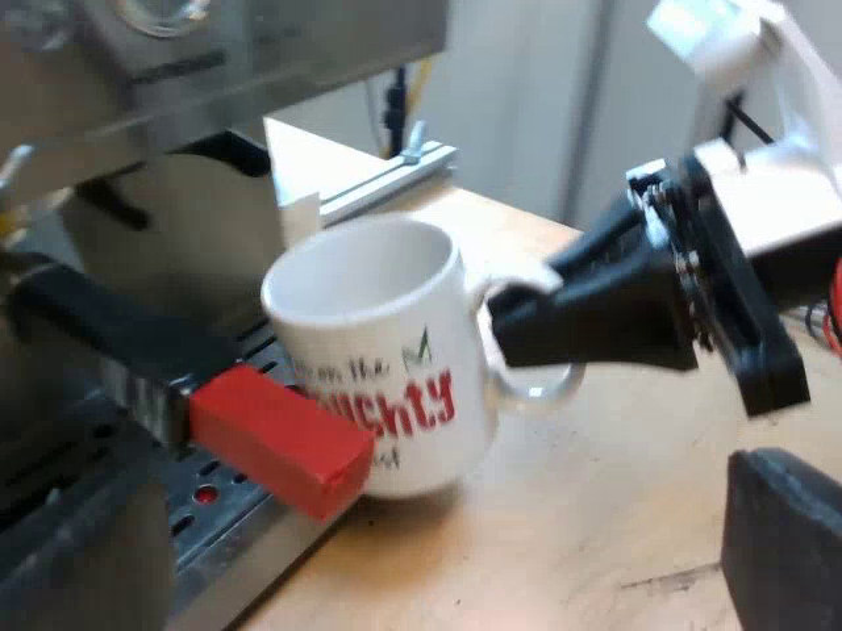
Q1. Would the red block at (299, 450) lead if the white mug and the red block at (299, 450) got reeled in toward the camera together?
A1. yes

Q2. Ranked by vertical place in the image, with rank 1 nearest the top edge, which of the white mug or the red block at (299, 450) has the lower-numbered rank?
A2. the white mug

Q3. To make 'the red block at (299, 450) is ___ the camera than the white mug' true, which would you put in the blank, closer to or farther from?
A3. closer to

